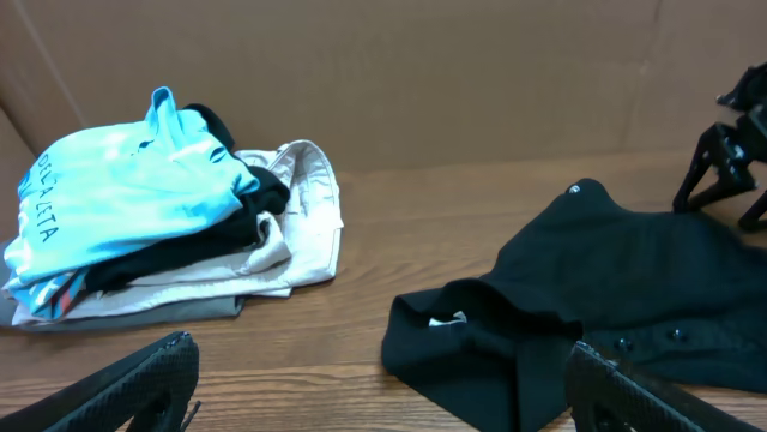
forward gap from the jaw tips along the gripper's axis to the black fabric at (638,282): 21.6 centimetres
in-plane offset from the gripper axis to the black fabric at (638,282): right 22.7 centimetres / down 13.3 centimetres
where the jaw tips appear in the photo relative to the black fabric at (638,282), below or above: below
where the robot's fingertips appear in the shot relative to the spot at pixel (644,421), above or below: above
